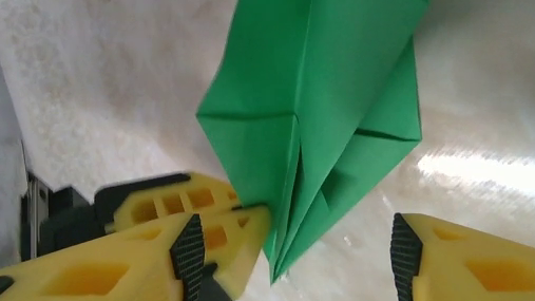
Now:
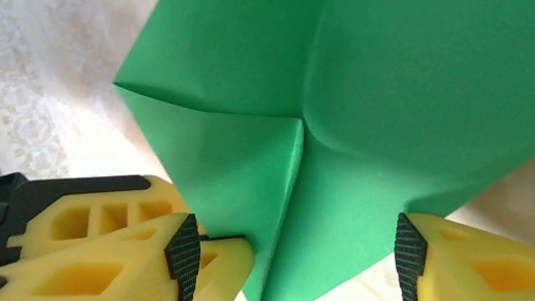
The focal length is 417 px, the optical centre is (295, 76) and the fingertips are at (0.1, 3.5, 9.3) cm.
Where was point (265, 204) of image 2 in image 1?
[277, 179]
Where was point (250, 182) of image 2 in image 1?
[268, 164]
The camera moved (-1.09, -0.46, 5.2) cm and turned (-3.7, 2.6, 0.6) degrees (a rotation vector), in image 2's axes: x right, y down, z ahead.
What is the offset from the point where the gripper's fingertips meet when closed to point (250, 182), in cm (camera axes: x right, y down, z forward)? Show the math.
In image 1: (268, 164)
Lens distortion: small
Without the rotation = (268, 164) rotated by (3.7, -2.6, -0.6) degrees = (250, 137)
Shift in y = 137 - 182 = -45 px
Pixels from centre = 137 - 76 = 61 px
Depth = (focal length * move down - pixels from centre * move ahead) / shift = (417 * (-0.46) - 61 * 5.2) / (-45) = (-191.82 - 317.2) / (-45) = -509.02 / (-45) = 11.3 cm
Right of the camera = (x - centre x) * depth / focal length = (250 - 295) * 11.3 / 417 = -1.2 cm
Down from the camera = (y - centre y) * depth / focal length = (182 - 76) * 11.3 / 417 = 2.9 cm
Offset = (right, down, depth) - fingertips = (-1.2, 2.9, 11.3) - (0.1, 3.5, 9.3) = (-1.3, -0.6, 2.0) cm
Between the fingers? no
